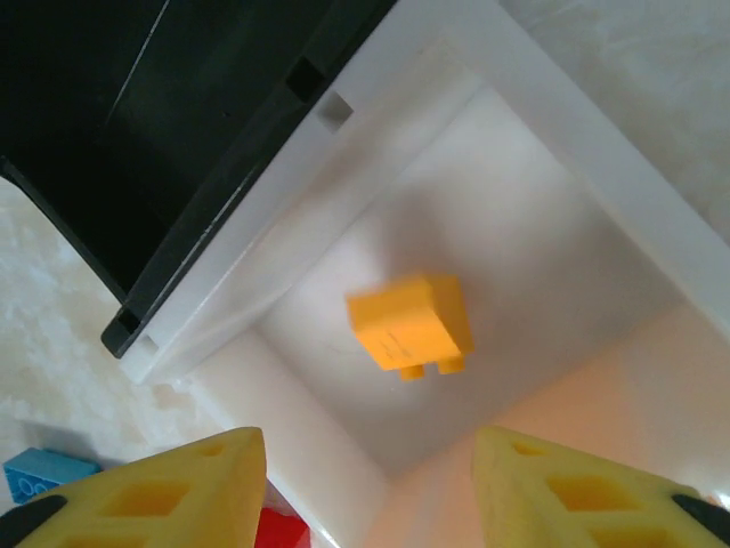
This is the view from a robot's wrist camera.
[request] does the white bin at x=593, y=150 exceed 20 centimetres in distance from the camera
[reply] No.
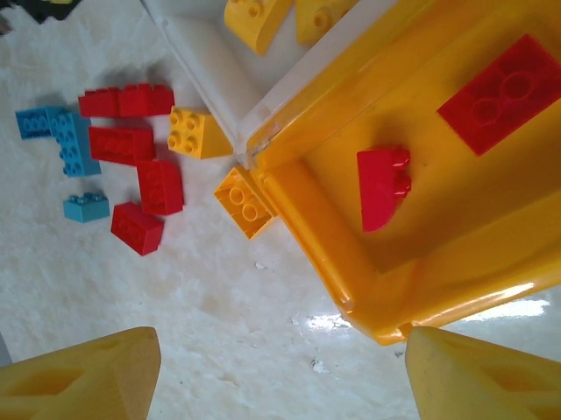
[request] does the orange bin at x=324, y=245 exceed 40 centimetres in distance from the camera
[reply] No.
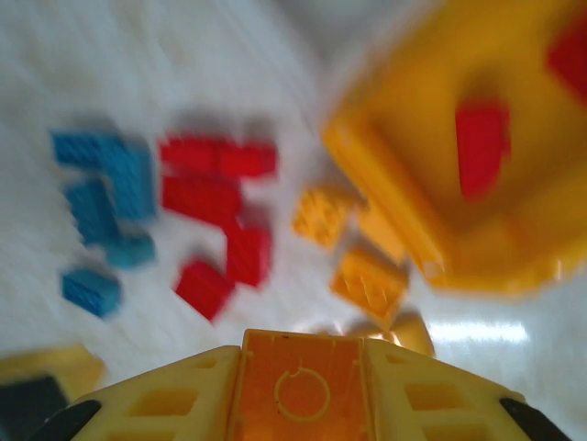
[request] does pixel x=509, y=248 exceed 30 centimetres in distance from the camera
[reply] No.
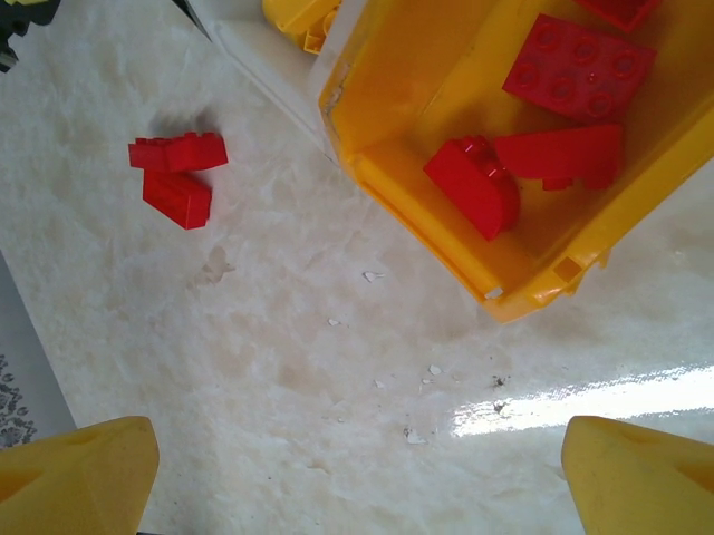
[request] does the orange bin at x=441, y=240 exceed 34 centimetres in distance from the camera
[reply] No.
